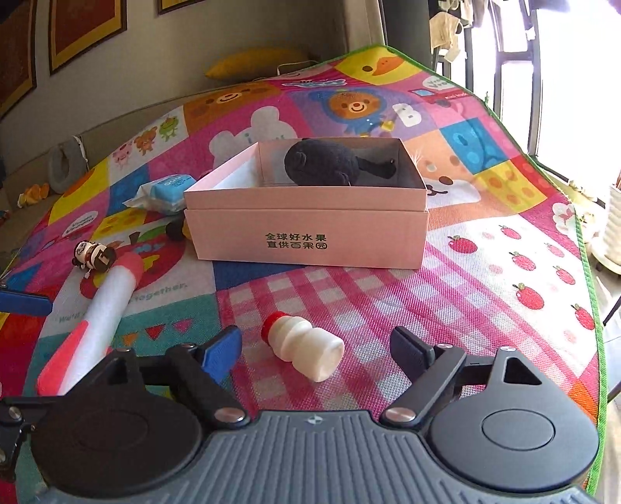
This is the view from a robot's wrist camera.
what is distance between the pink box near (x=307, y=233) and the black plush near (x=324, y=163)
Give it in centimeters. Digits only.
12.3
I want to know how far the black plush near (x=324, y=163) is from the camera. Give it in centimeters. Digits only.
30.4
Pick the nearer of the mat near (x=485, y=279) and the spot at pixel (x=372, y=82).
mat near (x=485, y=279)
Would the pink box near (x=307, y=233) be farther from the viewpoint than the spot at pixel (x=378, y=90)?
Nope
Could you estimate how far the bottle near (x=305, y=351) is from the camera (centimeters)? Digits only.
14.1
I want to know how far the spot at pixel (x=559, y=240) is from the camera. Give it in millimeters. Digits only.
274
